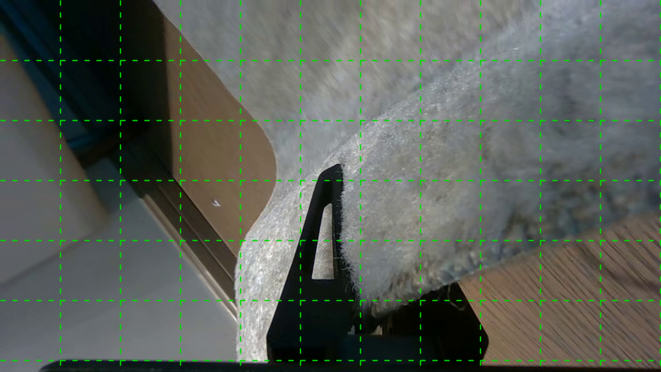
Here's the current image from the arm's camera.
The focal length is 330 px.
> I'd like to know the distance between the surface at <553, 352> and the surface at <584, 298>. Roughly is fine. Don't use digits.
Sixty-eight millimetres.
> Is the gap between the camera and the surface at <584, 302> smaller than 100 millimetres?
No.
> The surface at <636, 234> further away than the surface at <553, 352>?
No.
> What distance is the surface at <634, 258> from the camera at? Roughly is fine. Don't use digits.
One hundred fifty-five millimetres.
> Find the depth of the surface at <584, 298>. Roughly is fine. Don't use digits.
One hundred eighty-seven millimetres.
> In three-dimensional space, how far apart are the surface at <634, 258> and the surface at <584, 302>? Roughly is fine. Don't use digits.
Forty-seven millimetres.
